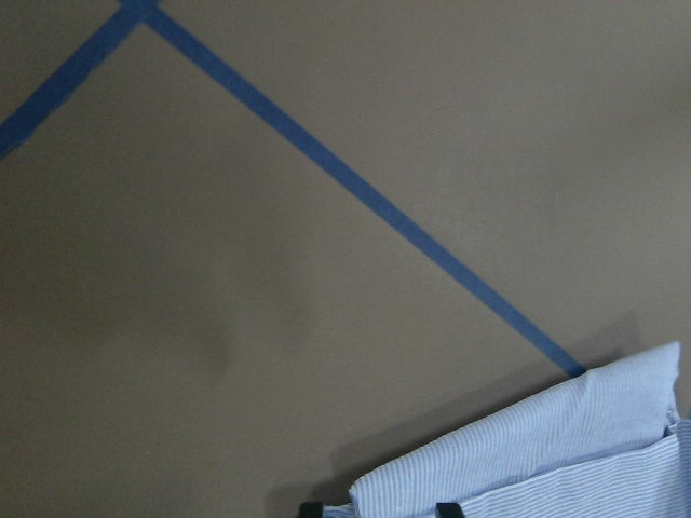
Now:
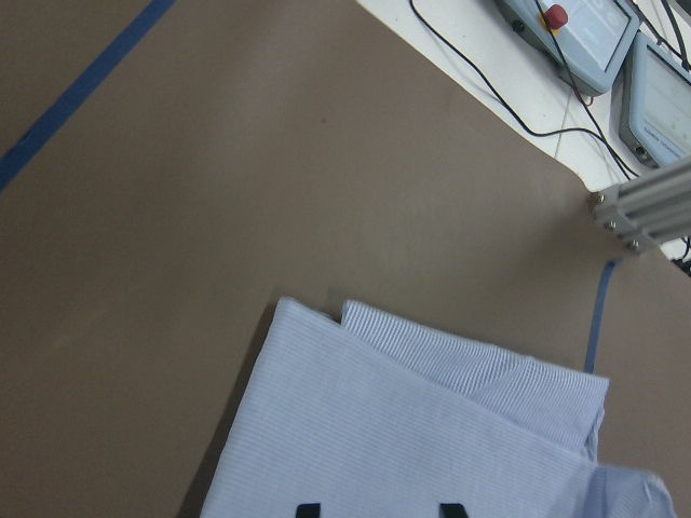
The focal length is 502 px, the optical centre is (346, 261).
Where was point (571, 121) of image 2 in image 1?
out of view
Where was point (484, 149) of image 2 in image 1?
out of view
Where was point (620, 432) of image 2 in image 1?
out of view
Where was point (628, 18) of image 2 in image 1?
out of view
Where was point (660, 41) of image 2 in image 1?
out of view
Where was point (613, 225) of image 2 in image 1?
out of view
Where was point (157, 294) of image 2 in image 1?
out of view
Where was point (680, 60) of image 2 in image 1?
out of view
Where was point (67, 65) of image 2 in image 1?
out of view
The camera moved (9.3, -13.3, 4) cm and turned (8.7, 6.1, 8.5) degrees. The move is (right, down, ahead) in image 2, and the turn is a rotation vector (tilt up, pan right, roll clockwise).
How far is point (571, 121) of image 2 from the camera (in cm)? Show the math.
Match in image 1: out of view, so can't triangulate
Estimated depth ≈ 66.9 cm
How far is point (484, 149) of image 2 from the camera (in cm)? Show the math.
Match in image 1: out of view, so can't triangulate
Estimated depth ≈ 40.6 cm
